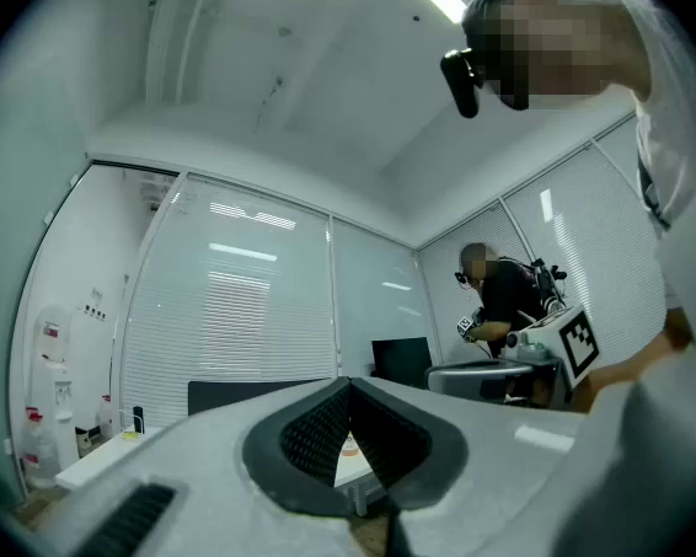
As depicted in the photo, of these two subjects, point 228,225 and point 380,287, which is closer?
point 228,225

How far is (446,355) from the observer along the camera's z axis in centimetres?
178.9

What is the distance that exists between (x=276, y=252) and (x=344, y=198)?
43.53 inches

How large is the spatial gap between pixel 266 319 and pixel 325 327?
40.0cm

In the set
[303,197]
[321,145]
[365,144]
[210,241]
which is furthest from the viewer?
[365,144]

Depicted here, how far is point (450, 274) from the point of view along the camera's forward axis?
1967 mm

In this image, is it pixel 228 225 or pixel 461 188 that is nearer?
pixel 228 225

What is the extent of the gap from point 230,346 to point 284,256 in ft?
2.27

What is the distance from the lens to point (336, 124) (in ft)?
6.91

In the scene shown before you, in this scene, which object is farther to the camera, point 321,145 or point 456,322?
point 321,145

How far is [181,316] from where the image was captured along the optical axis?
772 mm

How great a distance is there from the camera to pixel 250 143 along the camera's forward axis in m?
1.49

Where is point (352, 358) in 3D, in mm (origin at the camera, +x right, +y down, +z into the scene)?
(31, 574, 1258)

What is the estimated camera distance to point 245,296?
1.02 m

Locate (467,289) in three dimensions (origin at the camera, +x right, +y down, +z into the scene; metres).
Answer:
(1.273, 0.107, 1.770)

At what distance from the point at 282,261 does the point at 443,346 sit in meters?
1.86

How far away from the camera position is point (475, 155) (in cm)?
182.8

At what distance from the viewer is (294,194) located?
5.120 ft

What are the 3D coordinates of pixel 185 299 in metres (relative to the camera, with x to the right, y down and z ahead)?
(-0.885, 0.104, 0.814)

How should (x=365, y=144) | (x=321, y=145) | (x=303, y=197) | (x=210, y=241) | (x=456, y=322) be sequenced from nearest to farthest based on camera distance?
(x=210, y=241) → (x=303, y=197) → (x=456, y=322) → (x=321, y=145) → (x=365, y=144)

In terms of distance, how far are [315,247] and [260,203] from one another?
1.858ft

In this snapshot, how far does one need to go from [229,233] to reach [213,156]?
0.79 m

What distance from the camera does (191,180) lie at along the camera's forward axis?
1.05m
